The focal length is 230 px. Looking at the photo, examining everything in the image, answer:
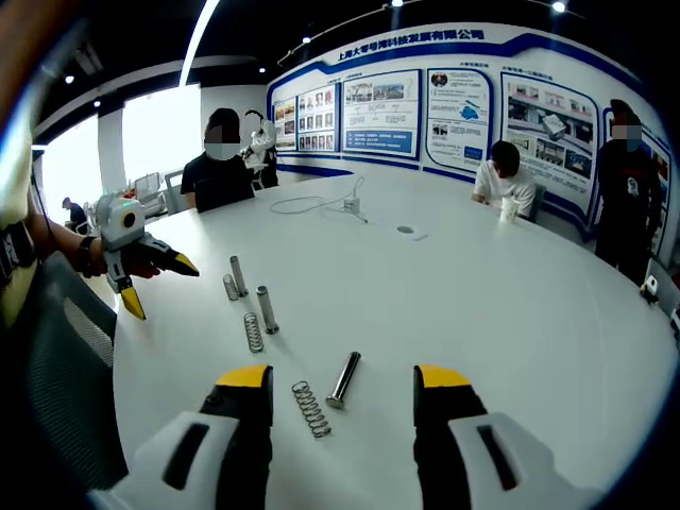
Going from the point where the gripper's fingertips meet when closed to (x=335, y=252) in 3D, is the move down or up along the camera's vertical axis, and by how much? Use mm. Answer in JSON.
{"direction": "up", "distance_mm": 79}

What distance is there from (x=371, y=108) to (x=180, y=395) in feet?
9.460

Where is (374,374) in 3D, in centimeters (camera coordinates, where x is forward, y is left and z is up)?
(19.0, -2.9, -10.5)

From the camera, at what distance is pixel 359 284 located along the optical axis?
31.5 cm

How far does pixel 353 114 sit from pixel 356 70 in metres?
0.642

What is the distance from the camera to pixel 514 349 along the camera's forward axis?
19.6 cm

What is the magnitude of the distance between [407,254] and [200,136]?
4712 mm

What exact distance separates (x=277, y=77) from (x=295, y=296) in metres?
4.903

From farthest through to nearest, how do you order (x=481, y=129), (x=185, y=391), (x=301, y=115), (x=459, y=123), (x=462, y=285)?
(x=301, y=115) > (x=459, y=123) > (x=481, y=129) > (x=462, y=285) > (x=185, y=391)

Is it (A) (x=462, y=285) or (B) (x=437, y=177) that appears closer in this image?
(A) (x=462, y=285)

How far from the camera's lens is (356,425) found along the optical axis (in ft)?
0.477

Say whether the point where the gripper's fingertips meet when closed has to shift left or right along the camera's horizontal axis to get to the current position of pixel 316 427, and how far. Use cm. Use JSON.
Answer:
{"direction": "left", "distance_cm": 2.6}

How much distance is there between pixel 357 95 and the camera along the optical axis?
88.24 inches

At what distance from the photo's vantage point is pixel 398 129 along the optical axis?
6.826 feet

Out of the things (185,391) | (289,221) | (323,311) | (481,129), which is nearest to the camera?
(185,391)

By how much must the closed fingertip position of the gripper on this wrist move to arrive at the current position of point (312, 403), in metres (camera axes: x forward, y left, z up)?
(0.038, 0.031, -0.059)

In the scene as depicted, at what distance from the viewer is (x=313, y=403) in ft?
0.535

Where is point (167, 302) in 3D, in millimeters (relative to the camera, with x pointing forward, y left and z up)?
(259, 269, -61)

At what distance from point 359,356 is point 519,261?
1.370ft

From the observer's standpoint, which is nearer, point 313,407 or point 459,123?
point 313,407

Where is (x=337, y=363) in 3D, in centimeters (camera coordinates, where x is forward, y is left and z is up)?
(20.2, 0.7, -9.9)

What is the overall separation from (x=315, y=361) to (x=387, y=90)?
8.909 feet

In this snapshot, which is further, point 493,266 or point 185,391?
point 493,266

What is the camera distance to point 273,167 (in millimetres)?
2345

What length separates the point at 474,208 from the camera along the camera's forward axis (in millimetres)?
721

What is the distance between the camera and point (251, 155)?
2.184 metres

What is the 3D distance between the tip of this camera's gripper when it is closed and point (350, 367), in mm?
71
